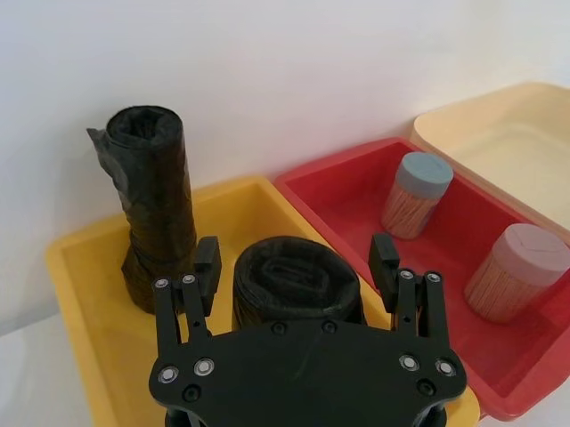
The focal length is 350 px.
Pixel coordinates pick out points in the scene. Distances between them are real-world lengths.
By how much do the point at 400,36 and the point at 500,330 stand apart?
11.32 inches

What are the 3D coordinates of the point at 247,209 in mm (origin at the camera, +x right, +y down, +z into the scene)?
(-35, -5, 331)

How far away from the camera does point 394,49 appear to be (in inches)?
13.30

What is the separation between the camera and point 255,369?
112mm

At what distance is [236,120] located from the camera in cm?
27.8

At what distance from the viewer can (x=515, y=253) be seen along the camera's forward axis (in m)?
0.27

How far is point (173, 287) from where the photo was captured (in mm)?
151

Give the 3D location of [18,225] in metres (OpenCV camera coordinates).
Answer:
(-0.178, 0.007, 0.232)

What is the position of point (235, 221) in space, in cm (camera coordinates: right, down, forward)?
(-4.6, 0.6, 33.1)

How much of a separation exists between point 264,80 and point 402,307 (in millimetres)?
202

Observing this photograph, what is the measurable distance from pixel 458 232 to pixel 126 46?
33.7 cm

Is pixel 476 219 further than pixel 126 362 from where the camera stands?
Yes

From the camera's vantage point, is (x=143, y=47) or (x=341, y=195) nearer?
(x=143, y=47)

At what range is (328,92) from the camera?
1.052 feet

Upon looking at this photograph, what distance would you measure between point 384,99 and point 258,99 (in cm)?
16.4

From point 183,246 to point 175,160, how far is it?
0.07 meters

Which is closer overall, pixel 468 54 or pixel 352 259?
pixel 352 259

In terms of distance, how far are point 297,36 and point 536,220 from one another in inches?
10.35

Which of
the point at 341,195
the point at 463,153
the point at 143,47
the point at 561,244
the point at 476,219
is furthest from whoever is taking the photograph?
the point at 463,153

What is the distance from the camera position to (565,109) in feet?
1.81

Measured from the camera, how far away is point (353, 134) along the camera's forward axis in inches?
15.03

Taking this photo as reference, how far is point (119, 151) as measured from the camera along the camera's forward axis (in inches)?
7.36

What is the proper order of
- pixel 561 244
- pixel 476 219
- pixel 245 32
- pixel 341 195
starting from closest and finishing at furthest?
1. pixel 245 32
2. pixel 561 244
3. pixel 476 219
4. pixel 341 195
